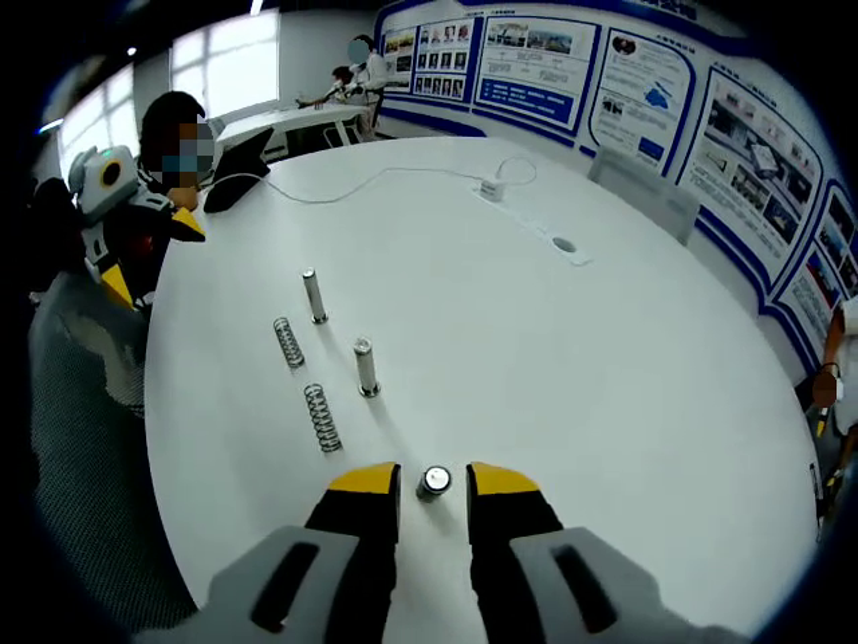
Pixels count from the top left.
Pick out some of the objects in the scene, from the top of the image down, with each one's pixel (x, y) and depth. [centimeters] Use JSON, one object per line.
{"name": "gray chair", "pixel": [331, 136], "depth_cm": 179.6}
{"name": "white power adapter", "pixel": [491, 188], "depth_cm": 45.1}
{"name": "silver metal cylinder", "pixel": [319, 315], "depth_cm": 24.9}
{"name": "metal coil spring", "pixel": [290, 346], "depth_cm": 23.0}
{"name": "silver metal cylinder", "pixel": [369, 385], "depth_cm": 20.5}
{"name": "metal coil spring", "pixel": [329, 440], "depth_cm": 18.5}
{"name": "silver metal cylinder", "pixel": [435, 482], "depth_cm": 12.7}

